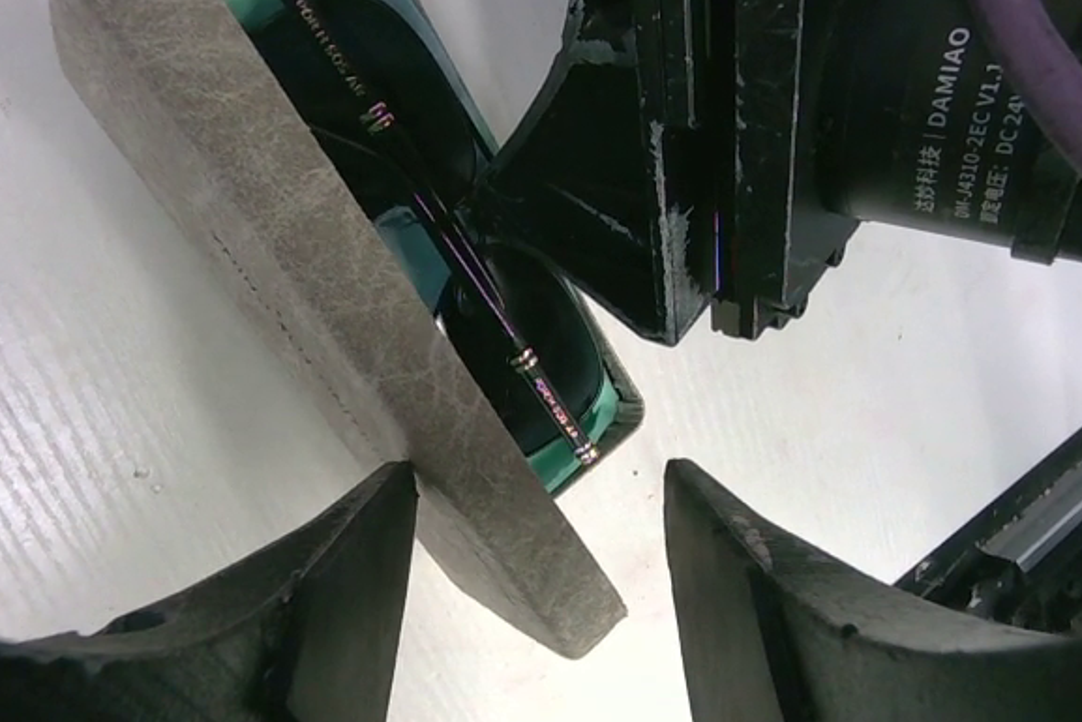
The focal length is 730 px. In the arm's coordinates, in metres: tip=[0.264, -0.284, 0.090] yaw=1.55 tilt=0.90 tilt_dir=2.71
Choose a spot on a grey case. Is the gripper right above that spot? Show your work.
Grey case: at (167, 72)
Where the gripper would land: (535, 475)
Error right in the picture ≈ -0.064 m
Error up in the picture ≈ 0.070 m
Picture right, in the arm's axes = (cos(yaw), sin(yaw)) = (cos(1.55), sin(1.55)) = (0.021, 1.000)
Picture up, in the arm's axes = (-sin(yaw), cos(yaw)) = (-1.000, 0.021)
Move = error right · picture right + error up · picture up = -0.064 · (0.021, 1.000) + 0.070 · (-1.000, 0.021) = (-0.071, -0.063) m
Goal = tip + move = (0.264, -0.284) + (-0.071, -0.063) = (0.193, -0.347) m
Length of the move = √((-0.071)² + (-0.063)²) = 0.095 m
Lined up (within 0.02 m)? 0.095 ≥ 0.02, so no
